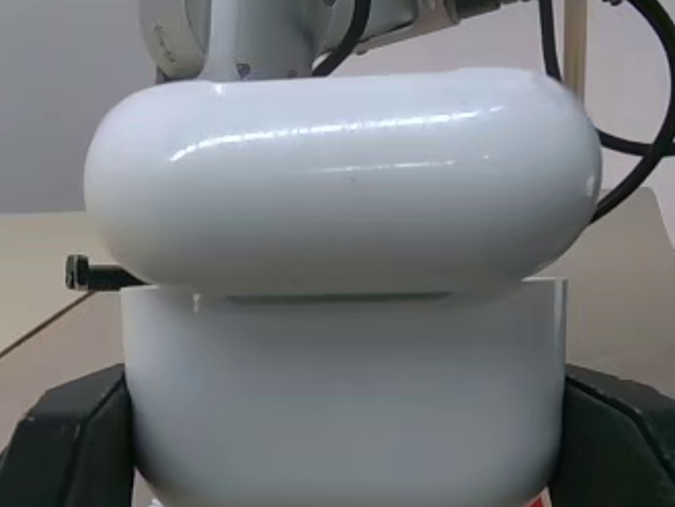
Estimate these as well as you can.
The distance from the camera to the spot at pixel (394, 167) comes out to 2.9 in.
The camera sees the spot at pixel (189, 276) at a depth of 3.1 in.
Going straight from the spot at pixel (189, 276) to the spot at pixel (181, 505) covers 1.2 in.
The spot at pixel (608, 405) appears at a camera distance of 3.3 in.
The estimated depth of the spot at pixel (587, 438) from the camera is 3.4 in.
